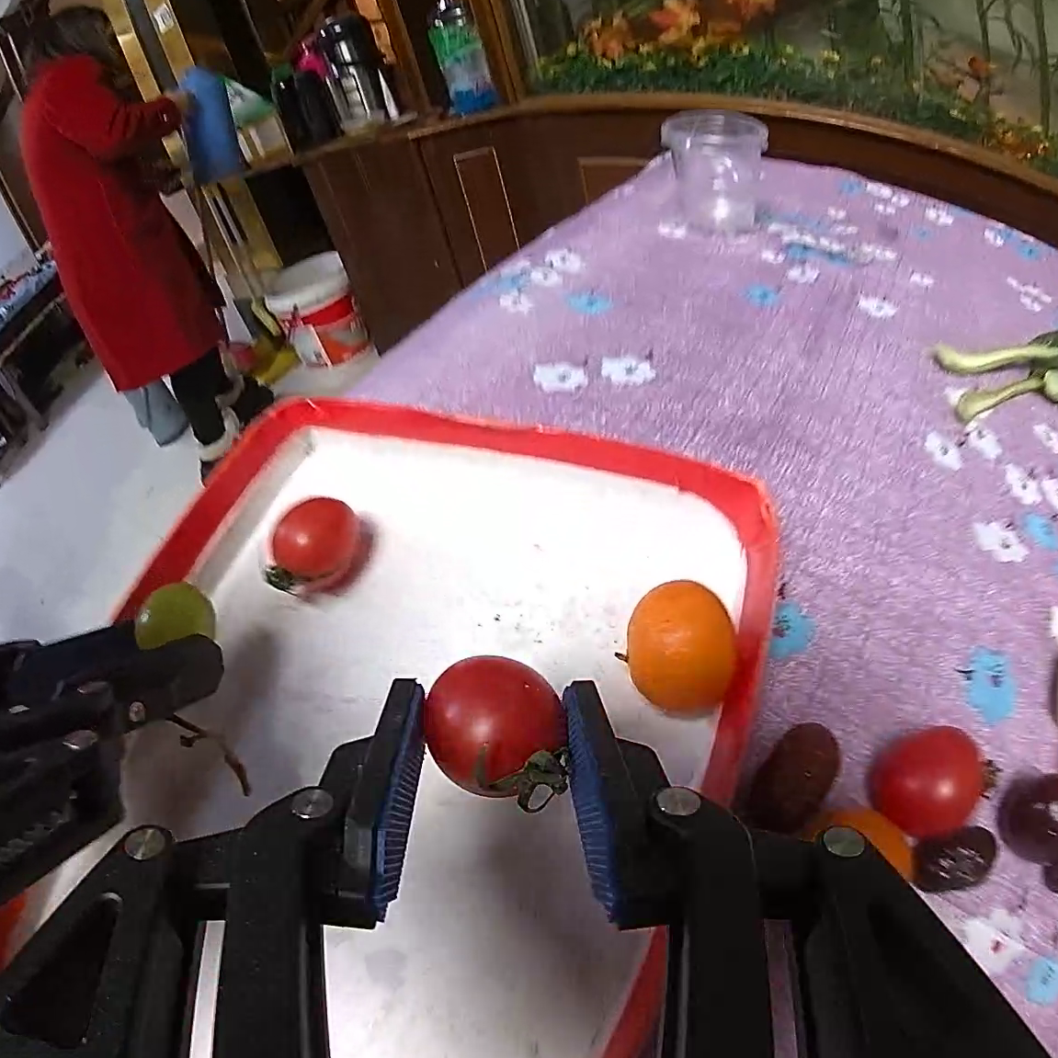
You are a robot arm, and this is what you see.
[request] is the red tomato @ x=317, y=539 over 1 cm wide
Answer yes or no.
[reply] yes
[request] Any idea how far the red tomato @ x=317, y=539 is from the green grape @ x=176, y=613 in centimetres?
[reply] 5.5 cm
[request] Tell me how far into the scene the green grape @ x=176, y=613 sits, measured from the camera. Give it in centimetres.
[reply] 15.2 cm
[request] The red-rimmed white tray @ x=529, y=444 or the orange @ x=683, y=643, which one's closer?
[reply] the orange
